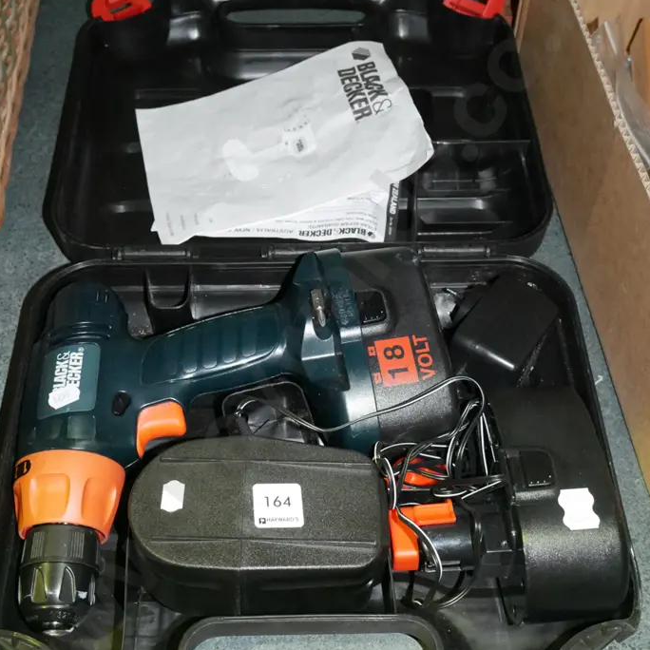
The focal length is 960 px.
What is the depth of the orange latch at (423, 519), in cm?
54.1
